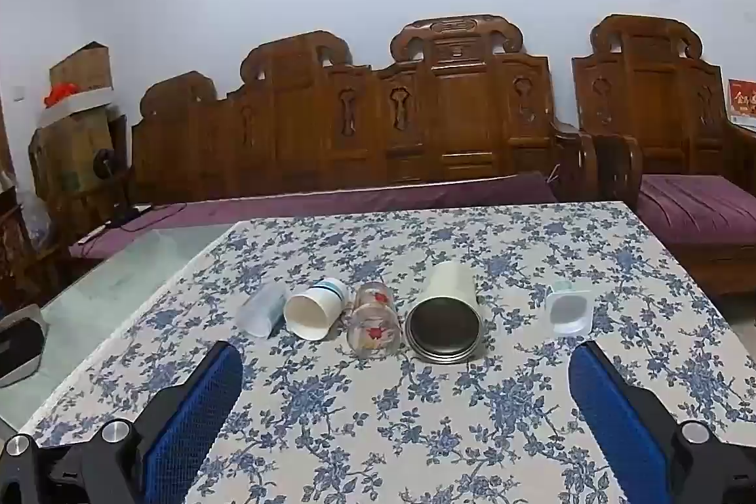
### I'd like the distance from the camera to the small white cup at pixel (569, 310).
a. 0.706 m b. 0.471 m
b. 0.471 m

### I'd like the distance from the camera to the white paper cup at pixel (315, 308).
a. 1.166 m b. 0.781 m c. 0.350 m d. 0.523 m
d. 0.523 m

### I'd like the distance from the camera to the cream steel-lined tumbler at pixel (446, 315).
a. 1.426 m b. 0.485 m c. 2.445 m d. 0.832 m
b. 0.485 m

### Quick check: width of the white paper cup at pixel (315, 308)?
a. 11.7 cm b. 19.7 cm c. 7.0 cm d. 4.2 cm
c. 7.0 cm

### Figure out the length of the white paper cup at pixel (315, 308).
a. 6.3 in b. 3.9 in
b. 3.9 in

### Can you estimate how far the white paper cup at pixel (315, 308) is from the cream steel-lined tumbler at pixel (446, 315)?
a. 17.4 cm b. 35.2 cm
a. 17.4 cm

